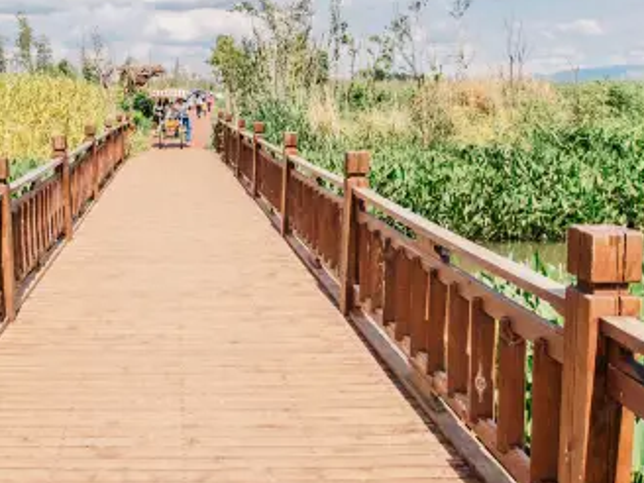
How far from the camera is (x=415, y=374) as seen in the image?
4773 mm

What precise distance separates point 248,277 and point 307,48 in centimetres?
1576

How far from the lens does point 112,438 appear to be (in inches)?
162

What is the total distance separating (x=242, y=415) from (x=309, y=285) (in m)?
2.92

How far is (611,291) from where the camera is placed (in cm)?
279

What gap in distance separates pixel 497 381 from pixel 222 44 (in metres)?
58.5

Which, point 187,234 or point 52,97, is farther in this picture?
point 52,97

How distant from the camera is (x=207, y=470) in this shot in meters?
3.84

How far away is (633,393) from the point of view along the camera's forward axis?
266 centimetres

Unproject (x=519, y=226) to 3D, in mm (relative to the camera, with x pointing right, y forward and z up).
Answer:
(2879, 13700, 266)

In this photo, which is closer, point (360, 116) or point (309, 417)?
point (309, 417)

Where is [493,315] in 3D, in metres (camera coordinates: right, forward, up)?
(0.65, 3.57, -0.28)

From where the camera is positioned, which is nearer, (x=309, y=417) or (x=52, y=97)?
(x=309, y=417)

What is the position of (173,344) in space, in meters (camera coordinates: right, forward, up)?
(-1.02, 5.68, -0.69)

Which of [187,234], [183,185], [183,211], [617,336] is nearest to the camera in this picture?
[617,336]

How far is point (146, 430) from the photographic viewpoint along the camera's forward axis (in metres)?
4.23

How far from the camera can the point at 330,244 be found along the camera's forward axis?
705 centimetres

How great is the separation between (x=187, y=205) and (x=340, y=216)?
584 cm

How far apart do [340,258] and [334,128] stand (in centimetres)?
1182

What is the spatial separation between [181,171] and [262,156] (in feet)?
16.4

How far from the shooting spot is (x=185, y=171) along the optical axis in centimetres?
1651

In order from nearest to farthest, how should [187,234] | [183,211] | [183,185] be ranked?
[187,234], [183,211], [183,185]

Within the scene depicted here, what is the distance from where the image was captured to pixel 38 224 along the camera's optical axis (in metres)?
7.39
